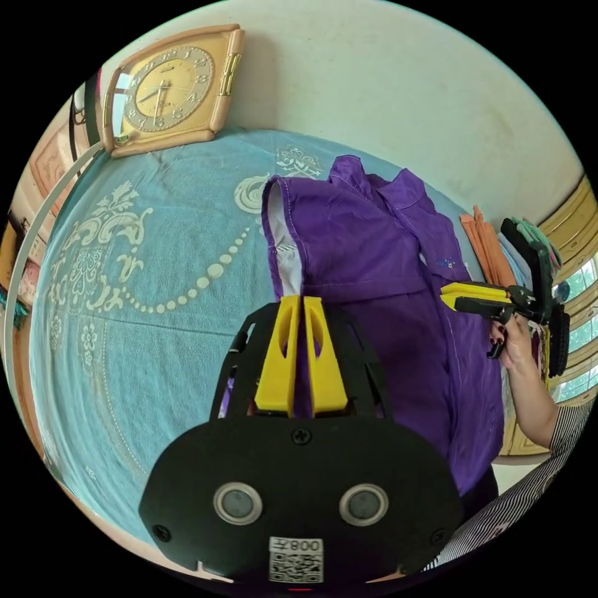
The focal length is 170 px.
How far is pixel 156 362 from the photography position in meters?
0.15

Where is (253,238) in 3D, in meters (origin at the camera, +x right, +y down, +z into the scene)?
(-0.065, -0.089, 0.222)

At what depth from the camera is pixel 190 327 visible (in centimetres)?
17.0

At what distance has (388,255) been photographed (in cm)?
25.1

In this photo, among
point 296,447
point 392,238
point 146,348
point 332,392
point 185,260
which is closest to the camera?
point 296,447

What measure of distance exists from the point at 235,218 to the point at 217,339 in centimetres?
17.0

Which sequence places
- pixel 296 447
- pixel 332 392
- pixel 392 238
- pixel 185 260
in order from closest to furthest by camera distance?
pixel 296 447 → pixel 332 392 → pixel 185 260 → pixel 392 238

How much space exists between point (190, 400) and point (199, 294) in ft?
0.39

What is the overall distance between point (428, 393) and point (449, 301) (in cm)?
15.7

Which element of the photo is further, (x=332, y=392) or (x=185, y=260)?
(x=185, y=260)

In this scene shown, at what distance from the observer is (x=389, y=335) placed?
0.21 metres

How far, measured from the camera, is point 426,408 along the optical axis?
0.630 feet

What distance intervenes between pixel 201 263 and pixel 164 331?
94mm

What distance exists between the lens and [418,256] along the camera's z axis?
0.885 ft

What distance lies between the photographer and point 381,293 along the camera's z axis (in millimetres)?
228

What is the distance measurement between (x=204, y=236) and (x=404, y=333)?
1.012 ft

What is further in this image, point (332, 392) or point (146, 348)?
point (146, 348)

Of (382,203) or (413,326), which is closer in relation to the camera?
(413,326)

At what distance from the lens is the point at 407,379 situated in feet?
0.66

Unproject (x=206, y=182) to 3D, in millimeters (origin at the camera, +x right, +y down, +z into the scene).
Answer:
(-167, -213, 236)

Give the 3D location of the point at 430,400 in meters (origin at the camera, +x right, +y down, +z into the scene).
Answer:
(0.193, 0.145, 0.197)

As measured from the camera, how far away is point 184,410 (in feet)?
0.46
